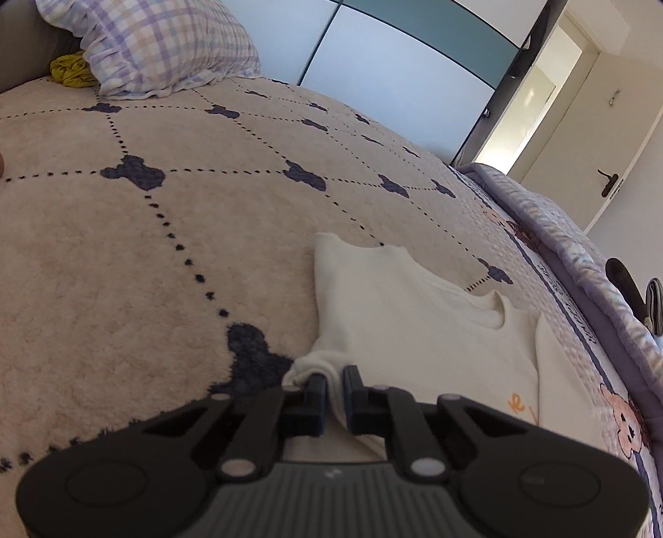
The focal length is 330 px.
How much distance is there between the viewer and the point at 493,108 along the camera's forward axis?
55.74 inches

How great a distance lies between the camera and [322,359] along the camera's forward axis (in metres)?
0.150

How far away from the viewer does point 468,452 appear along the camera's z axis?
0.063 metres

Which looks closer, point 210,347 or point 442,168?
point 210,347

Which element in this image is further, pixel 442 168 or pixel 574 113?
pixel 574 113

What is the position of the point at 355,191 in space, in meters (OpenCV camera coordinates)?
(0.032, -0.104, 0.429)

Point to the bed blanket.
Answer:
(163, 260)

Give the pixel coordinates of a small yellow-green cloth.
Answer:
[71, 68]

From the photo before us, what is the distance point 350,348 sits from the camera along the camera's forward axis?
170mm

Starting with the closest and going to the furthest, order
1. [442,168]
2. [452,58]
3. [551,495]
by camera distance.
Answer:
[551,495]
[442,168]
[452,58]

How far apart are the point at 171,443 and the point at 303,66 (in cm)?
160.2

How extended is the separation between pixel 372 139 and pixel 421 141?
0.891 metres

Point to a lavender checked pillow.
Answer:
[163, 38]

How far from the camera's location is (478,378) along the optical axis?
20.8 cm

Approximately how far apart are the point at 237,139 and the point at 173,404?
366 millimetres

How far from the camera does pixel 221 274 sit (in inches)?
7.66

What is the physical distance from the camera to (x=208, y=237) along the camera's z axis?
8.57 inches

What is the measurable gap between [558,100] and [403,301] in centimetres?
285.0

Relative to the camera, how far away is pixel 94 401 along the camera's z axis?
0.100 metres

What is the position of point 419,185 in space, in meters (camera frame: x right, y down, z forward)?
(0.177, -0.170, 0.625)

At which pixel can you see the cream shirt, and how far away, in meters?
(423, 320), 0.229 meters

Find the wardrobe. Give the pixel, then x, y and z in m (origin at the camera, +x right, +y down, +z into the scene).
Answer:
[380,48], at (0.224, -1.042, 1.252)

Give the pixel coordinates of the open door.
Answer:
[597, 134]
